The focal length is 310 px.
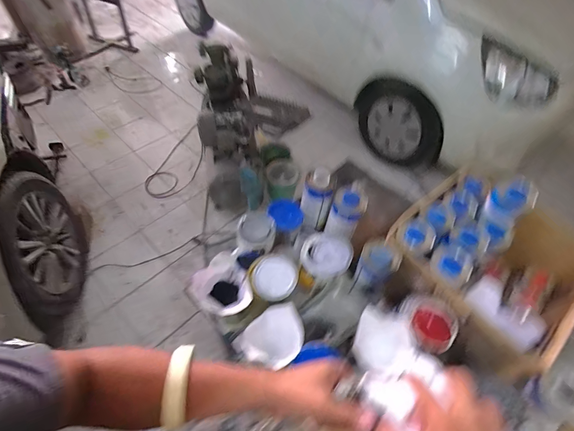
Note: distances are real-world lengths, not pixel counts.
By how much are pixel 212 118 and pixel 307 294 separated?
1.022m

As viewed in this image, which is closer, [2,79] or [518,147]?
[2,79]

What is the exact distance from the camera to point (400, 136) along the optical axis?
6.945 feet

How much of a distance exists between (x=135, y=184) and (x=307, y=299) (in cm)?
175.1

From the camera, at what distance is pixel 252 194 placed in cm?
120.8

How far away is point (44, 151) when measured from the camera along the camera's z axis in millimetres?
2175

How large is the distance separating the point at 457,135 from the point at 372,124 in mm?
610

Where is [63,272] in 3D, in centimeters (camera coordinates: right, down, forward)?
(-106.1, 26.9, 145.5)

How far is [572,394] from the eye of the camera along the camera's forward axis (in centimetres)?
54.6

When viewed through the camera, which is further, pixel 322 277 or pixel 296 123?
pixel 296 123

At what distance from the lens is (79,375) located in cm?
33.1

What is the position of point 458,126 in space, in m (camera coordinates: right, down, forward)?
(1.049, -0.542, 1.868)

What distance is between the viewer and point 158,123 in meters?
2.623

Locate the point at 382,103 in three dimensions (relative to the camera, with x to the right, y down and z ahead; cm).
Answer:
(65.8, -77.4, 211.4)

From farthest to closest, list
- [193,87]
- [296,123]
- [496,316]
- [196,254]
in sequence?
[193,87] > [196,254] > [296,123] > [496,316]

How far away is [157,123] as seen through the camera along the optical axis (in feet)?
8.522

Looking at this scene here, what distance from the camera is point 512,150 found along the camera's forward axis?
189.0 centimetres

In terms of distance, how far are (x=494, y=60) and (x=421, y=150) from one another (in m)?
0.640

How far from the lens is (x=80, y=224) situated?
1.634 meters

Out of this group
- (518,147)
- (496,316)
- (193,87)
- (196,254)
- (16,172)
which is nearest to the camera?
(496,316)

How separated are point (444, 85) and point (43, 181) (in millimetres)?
2232

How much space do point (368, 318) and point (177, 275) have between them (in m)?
1.240
